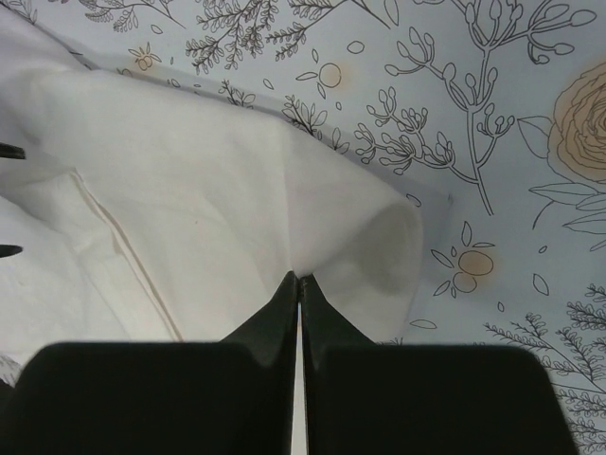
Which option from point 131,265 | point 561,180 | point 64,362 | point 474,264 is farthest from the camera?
point 131,265

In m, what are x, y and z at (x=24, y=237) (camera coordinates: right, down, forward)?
(-0.212, 0.004, 0.279)

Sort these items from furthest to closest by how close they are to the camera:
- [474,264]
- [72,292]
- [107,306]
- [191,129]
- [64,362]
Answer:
[72,292], [107,306], [191,129], [474,264], [64,362]

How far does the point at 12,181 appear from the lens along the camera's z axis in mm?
229

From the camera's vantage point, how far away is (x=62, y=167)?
212 mm

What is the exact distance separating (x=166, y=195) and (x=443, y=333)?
0.151 metres

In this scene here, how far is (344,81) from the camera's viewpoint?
142mm

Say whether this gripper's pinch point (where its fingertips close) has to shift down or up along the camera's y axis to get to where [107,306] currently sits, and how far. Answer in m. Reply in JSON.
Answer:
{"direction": "down", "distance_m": 0.034}

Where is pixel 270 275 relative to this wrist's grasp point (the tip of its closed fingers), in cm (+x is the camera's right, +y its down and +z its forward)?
(-1.5, 0.3, 4.1)

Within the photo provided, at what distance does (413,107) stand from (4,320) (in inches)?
16.74

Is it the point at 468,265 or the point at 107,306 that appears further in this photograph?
the point at 107,306

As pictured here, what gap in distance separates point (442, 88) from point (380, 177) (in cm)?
4.0

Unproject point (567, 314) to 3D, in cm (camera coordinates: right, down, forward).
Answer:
(10.2, 3.2, 14.1)

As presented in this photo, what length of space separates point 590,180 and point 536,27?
5.2cm

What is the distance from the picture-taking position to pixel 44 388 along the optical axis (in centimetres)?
3.1

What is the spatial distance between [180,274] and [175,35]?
0.124 meters

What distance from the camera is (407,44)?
0.128 metres

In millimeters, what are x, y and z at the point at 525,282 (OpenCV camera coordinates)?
(87, 20, 143)

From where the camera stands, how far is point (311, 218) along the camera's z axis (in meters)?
0.147

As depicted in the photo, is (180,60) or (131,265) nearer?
(180,60)

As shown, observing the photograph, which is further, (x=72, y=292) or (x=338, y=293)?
(x=72, y=292)

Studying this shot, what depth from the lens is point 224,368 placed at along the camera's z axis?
0.033m

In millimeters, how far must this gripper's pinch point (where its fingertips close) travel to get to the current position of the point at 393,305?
49

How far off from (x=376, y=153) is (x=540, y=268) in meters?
0.076

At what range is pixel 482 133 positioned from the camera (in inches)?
5.10

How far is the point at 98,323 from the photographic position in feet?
0.946

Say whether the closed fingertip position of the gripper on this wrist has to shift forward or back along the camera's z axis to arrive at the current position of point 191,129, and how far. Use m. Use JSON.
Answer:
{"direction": "forward", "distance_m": 0.020}
